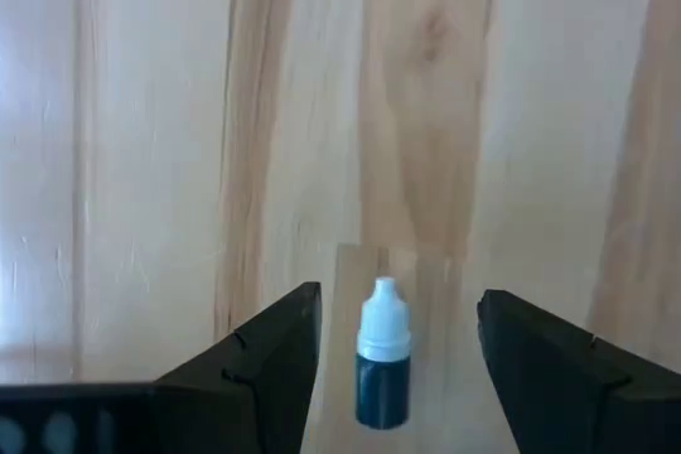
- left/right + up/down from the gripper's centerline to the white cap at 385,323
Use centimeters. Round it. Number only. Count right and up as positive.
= 0, -2
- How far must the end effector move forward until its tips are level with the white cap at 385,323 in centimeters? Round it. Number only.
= 2
